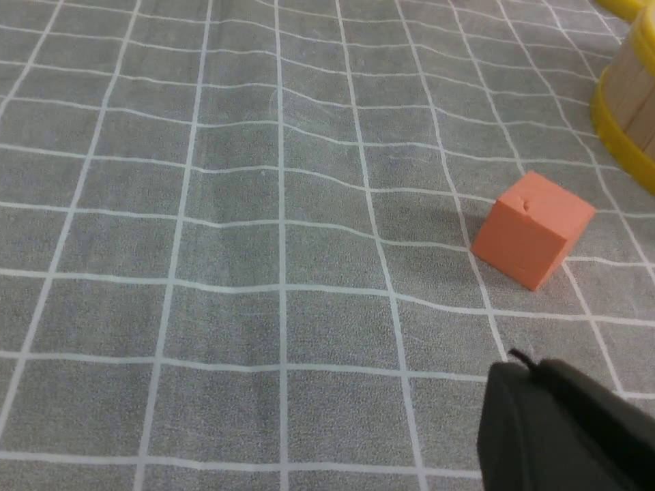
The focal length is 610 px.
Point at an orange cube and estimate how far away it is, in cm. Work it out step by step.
Position in the image: (537, 219)
Endpoints: (503, 272), (558, 186)
Apparent span = sqrt((558 - 503)^2 + (272 - 186)^2) = 102 px
True span ≈ 4.9 cm
Distance from the camera = focal length * true span / apparent span = 610 * 4.9 / 102 = 29.3 cm
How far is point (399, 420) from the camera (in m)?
0.24
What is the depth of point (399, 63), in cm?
43.1
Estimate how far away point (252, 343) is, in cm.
25.1
